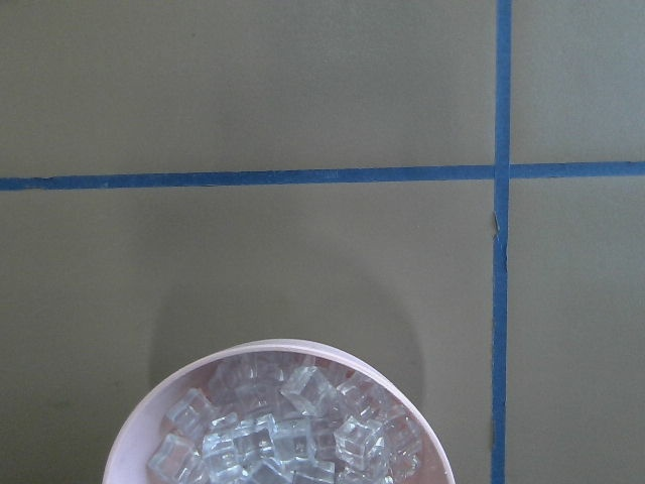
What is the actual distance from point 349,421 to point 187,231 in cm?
17.7

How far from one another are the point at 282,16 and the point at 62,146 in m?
0.189

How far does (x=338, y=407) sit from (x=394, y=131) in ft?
0.630

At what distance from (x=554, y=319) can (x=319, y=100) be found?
0.233 meters

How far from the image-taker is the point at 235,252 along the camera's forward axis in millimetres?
348

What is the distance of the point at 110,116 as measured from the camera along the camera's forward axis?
13.54 inches

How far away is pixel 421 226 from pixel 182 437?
0.219 m

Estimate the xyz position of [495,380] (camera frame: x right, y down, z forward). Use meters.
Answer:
(0.127, 0.104, 0.345)

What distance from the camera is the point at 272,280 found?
348 millimetres

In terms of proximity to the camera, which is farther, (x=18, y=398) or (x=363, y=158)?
(x=18, y=398)

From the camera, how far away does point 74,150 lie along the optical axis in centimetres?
34.7

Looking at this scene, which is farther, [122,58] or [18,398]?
[18,398]

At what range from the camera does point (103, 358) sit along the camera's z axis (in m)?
0.360

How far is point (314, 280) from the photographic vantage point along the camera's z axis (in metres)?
0.346

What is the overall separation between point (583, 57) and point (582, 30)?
1.9cm

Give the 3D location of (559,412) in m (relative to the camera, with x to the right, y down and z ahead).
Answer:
(0.175, 0.128, 0.345)

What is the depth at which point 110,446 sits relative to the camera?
0.365 meters

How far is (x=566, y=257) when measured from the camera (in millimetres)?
335

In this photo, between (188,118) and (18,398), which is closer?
(188,118)

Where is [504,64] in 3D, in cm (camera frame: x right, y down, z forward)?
(12.6, -12.4, 32.6)

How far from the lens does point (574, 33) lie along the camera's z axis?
0.322 meters
